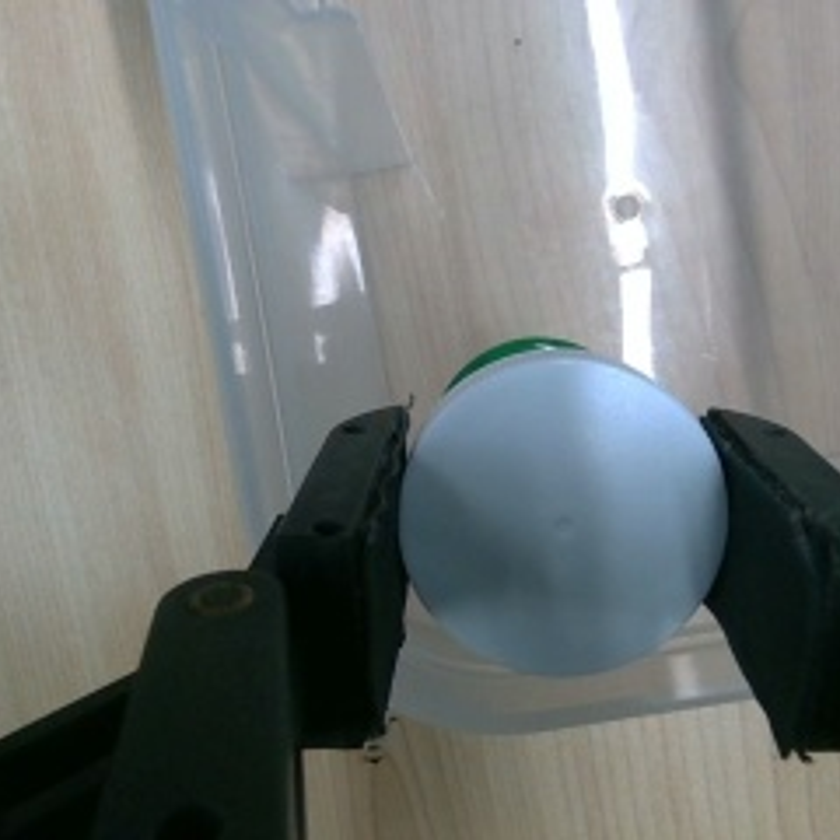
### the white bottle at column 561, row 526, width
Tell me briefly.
1.5 inches or so.

